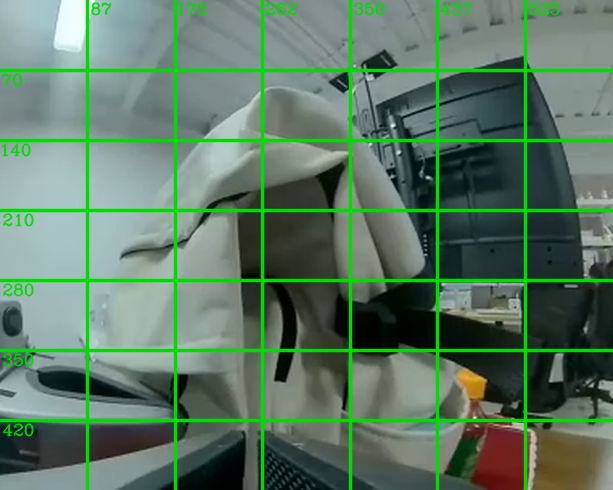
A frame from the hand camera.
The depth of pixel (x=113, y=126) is 184 centimeters.
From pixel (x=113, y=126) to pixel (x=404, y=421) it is 281 centimeters.
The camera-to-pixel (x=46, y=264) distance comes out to 122 centimeters.
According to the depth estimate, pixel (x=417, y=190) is 77 centimeters from the camera.
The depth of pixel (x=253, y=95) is 255 centimeters.
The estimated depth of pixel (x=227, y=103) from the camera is 258 centimeters.
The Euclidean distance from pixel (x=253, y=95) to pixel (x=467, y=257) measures 268 centimeters.
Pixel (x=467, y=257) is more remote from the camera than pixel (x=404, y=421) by 59 centimeters.
